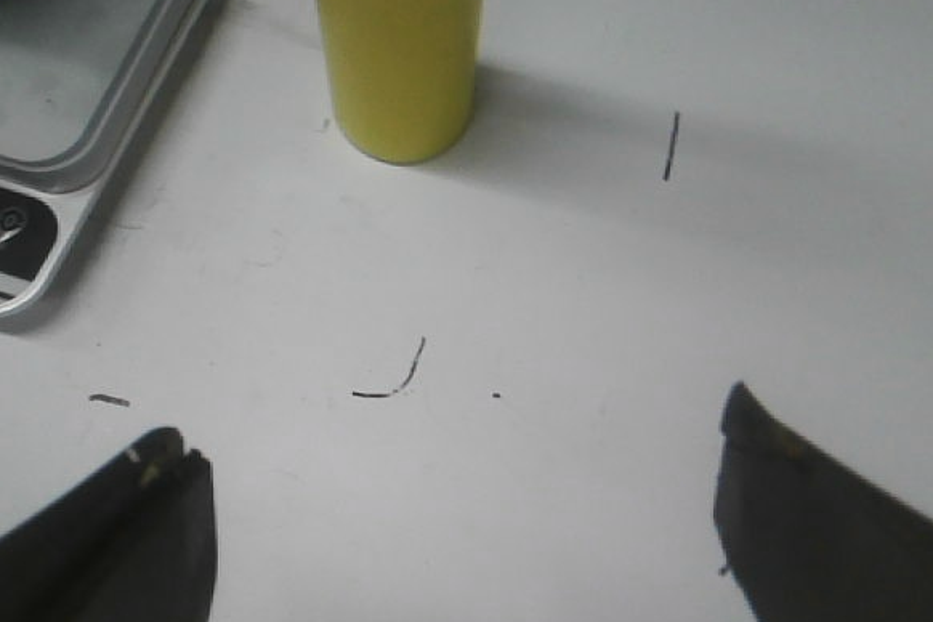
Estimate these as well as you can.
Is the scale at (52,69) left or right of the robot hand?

left

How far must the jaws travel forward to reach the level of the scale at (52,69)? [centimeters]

22.6

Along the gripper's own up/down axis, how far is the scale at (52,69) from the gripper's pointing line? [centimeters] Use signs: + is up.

3.2

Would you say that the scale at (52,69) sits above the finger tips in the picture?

yes

